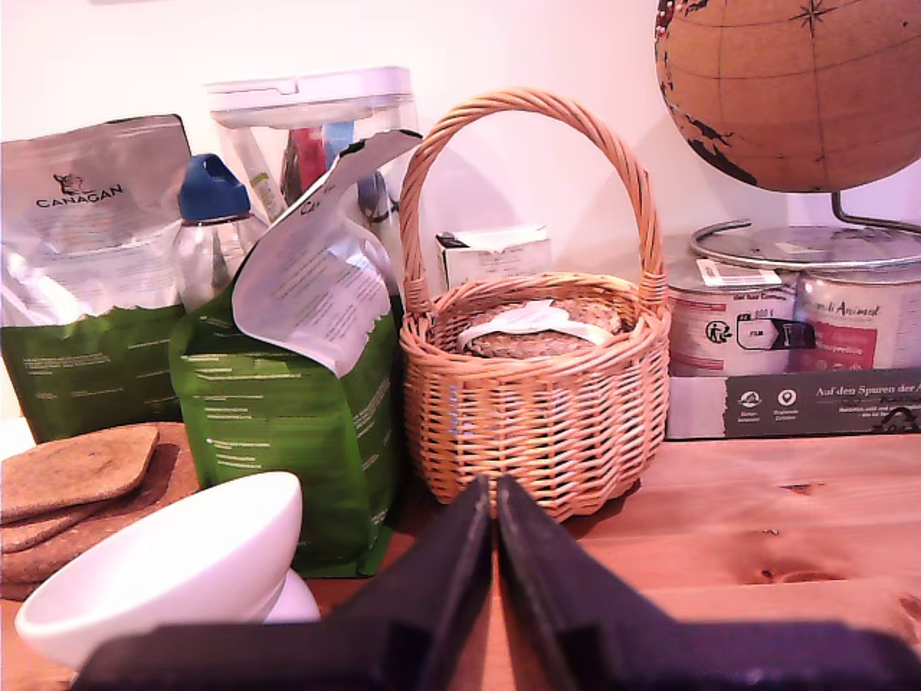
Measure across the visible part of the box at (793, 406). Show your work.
Real span ≈ 4.9 cm
Edge pixels: (792, 373), (794, 435)
Apparent span = sqrt((794 - 792)^2 + (435 - 373)^2) = 62 px
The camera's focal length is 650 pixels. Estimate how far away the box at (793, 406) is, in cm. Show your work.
Depth = focal length * real span / apparent span = 650 * 4.9 / 62 = 51.4 cm
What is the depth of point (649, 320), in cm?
42.7
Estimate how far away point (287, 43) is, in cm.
61.3
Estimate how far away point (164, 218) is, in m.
0.544
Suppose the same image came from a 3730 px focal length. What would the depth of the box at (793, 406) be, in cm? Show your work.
Depth = focal length * real span / apparent span = 3730 * 4.9 / 62 = 294.8 cm
